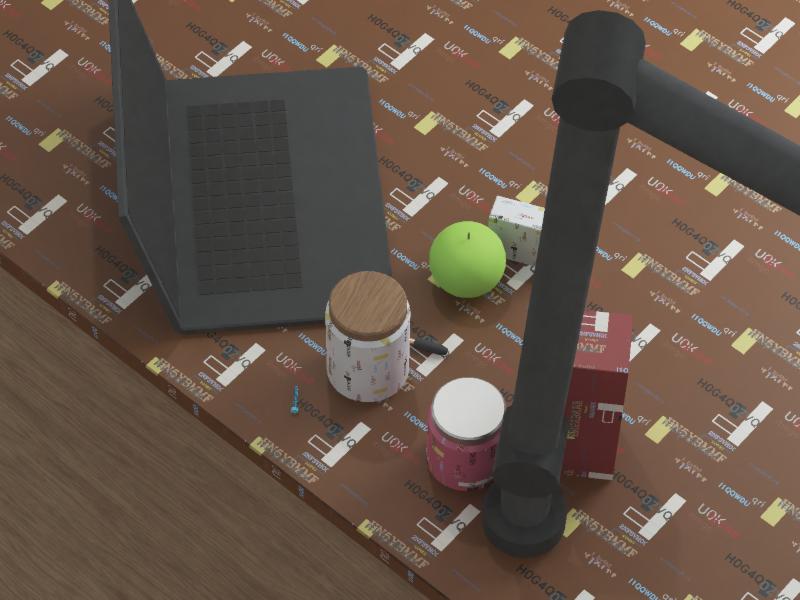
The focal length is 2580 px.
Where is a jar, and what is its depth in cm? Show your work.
Pixel: (367, 336)
Edge pixels: (326, 336), (409, 336)
Apparent size = 409 - 326 = 83 px
Physical size ≈ 8.5 cm
Distance from the camera = focal length · physical size / apparent size = 2580 · 8.5 / 83 = 264.2 cm
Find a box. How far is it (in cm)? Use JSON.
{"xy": [597, 394], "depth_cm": 254.5}
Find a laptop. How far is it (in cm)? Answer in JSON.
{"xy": [244, 186], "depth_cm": 287.2}
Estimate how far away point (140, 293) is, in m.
2.803
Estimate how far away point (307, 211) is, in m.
2.854
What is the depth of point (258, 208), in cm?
285.5
